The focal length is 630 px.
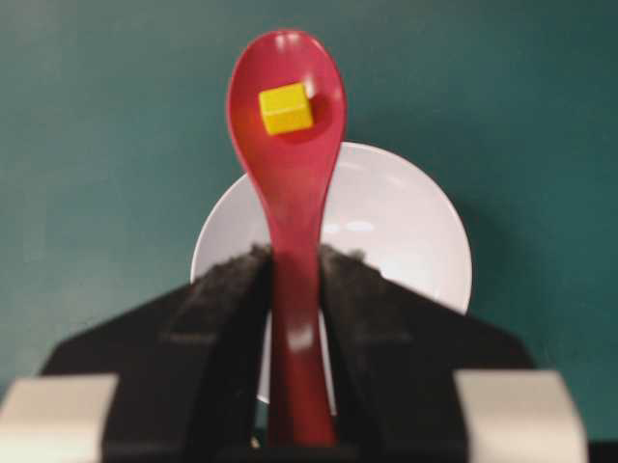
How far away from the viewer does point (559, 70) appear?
0.426 meters

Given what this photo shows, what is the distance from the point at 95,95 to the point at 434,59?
26.2 cm

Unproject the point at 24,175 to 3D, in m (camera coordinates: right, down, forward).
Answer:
(-0.214, -0.050, 0.478)

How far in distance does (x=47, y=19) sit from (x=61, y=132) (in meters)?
0.120

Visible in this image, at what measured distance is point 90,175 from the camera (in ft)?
1.530

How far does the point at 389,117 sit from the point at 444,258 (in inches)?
5.03

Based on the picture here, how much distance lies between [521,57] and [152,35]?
11.27 inches

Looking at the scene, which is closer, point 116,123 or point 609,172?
point 609,172

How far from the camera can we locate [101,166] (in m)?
0.467

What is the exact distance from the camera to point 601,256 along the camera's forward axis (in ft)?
1.228

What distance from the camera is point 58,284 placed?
17.18 inches

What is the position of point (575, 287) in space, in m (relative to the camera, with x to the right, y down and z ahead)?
(0.160, 0.028, 0.370)

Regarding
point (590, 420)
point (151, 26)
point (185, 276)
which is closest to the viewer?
point (590, 420)

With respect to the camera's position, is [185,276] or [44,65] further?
[44,65]

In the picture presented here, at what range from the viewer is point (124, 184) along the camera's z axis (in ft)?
1.501

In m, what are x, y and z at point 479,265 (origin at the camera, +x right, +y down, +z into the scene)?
(0.107, 0.015, 0.385)

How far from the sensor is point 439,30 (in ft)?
1.495

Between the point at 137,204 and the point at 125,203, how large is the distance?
0.40 inches

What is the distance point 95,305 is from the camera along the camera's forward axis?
0.424 metres

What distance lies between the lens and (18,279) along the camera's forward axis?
44.4 cm

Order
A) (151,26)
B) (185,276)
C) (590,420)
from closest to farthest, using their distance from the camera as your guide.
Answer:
1. (590,420)
2. (185,276)
3. (151,26)

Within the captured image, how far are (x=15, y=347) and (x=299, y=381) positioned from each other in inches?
13.30

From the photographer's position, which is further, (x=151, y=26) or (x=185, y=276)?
(x=151, y=26)
